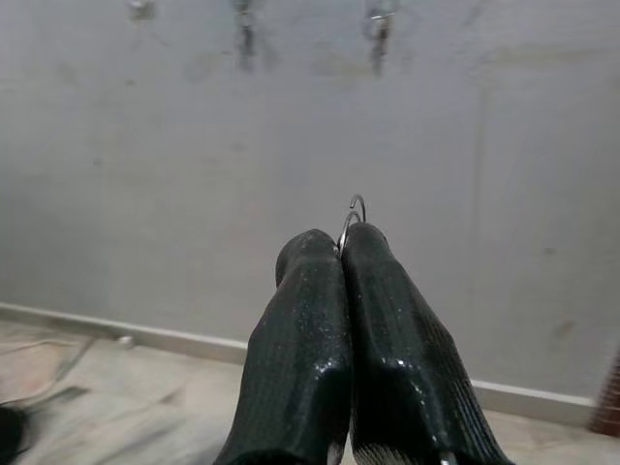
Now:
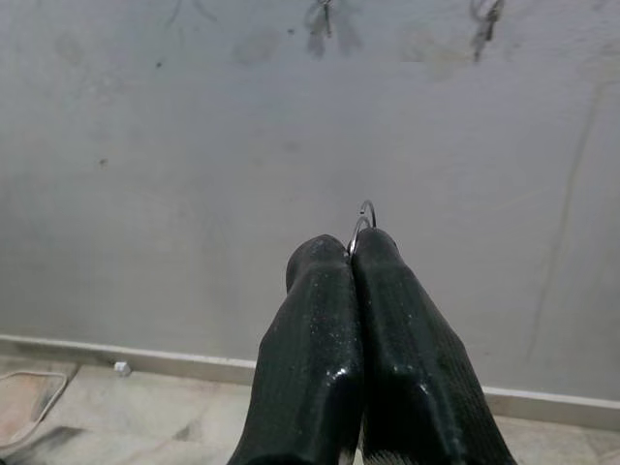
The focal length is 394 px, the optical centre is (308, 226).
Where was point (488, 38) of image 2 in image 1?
[383, 53]
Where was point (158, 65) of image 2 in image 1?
[129, 82]
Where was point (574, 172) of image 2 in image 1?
[479, 169]
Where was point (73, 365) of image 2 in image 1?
[88, 338]
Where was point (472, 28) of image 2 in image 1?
[367, 45]
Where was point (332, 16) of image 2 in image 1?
[254, 39]
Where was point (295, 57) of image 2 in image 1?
[232, 74]
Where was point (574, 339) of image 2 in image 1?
[508, 329]
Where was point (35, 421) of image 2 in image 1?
[52, 381]
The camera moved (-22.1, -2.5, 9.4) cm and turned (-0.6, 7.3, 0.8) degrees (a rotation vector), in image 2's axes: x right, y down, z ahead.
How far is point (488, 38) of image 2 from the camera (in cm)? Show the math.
Same point in image 1: (383, 53)
Lens distortion: small
Without the rotation = (383, 53) rotated by (0.6, -7.3, -0.8) degrees = (330, 50)
Parallax in x = 330 - 488 = -158 px
Pixels from centre = 330 - 308 = 22 px
Depth = (focal length · move right - pixels from centre · move ahead) / parallax = (394 · (-22.1) - 22 · 9.4) / (-158) = (-8707.4 - 206.8) / (-158) = -8914.2 / (-158) = 56.4 cm
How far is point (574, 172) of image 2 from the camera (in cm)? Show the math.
Same point in image 1: (479, 169)
Lens distortion: small
Without the rotation = (479, 169) rotated by (0.6, -7.3, -0.8) degrees = (422, 165)
Parallax in x = 422 - 574 = -152 px
Pixels from centre = 422 - 308 = 114 px
Depth = (focal length · move right - pixels from centre · move ahead) / parallax = (394 · (-22.1) - 114 · 9.4) / (-152) = (-8707.4 - 1071.6) / (-152) = -9779 / (-152) = 64.3 cm
